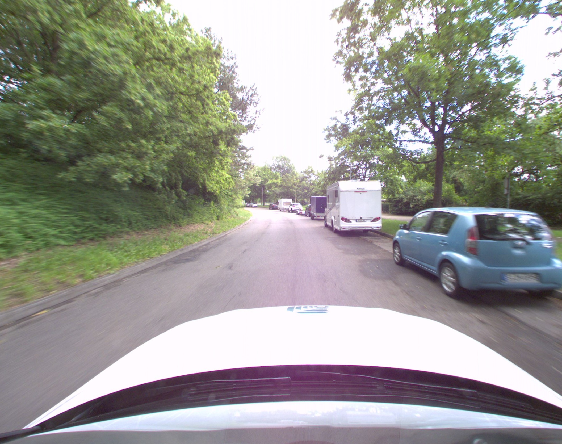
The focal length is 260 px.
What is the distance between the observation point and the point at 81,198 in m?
8.23

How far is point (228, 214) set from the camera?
22850 mm

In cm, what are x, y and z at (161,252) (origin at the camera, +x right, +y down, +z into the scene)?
(-358, 90, 834)

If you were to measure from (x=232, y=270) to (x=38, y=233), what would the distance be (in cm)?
428

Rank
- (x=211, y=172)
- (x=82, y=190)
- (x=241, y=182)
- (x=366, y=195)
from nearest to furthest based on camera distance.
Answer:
(x=82, y=190), (x=366, y=195), (x=211, y=172), (x=241, y=182)

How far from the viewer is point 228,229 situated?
1633 cm

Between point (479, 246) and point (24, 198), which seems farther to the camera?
point (24, 198)

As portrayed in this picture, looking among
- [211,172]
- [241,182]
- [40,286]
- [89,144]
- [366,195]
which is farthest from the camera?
[241,182]

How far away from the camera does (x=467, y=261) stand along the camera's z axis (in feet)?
12.5

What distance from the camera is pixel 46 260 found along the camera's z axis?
5.69 metres

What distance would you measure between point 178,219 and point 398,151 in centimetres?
1540

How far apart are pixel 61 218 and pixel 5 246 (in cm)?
140

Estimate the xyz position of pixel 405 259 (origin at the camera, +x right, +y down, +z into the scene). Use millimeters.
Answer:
(3167, 922, 6288)

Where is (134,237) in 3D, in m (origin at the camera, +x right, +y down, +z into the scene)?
(-4.74, 0.48, 9.02)

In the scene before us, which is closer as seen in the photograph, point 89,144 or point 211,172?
point 89,144

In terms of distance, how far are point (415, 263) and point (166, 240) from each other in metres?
8.31

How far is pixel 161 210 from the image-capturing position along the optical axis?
12211mm

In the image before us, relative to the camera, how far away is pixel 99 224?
815 centimetres

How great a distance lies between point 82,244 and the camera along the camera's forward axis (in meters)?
7.18

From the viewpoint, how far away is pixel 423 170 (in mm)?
15696

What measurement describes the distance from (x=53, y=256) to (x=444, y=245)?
7846mm

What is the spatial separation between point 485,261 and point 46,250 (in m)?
8.62

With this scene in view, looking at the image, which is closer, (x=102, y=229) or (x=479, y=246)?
(x=479, y=246)
